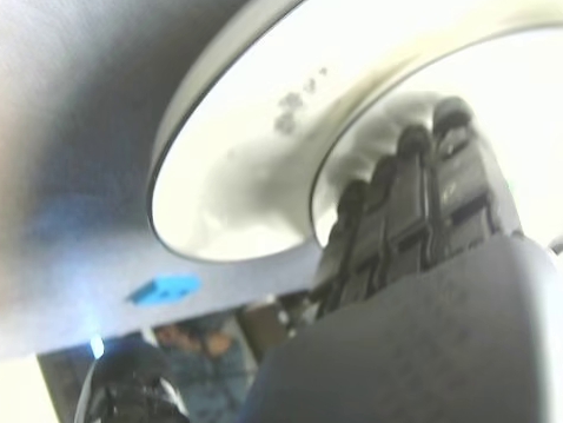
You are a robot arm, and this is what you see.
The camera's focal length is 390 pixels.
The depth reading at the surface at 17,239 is 0.16 meters.
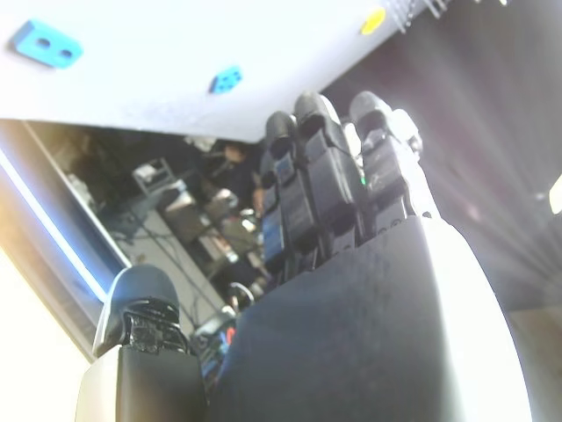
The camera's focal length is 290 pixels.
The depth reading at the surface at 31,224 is 0.41 meters.
